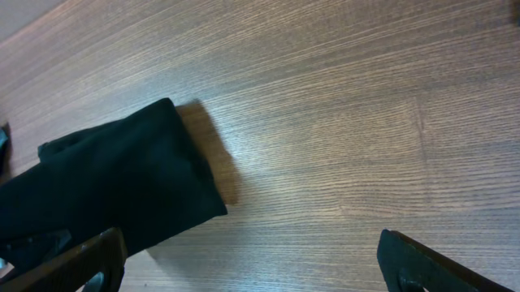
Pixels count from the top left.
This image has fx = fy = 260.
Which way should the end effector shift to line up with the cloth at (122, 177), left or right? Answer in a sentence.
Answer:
To center on the cloth at (122, 177), the arm must translate left.
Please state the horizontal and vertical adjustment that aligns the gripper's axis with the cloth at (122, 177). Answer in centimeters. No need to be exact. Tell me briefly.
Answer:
You'd move 14 cm to the left and 7 cm down.
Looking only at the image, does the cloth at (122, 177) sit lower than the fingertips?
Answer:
No.
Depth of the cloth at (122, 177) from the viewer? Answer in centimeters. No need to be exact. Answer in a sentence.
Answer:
From the lens, the cloth at (122, 177) is about 28 cm away.
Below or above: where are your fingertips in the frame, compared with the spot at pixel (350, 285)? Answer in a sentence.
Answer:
In the frame, the fingertips are above the spot at pixel (350, 285).
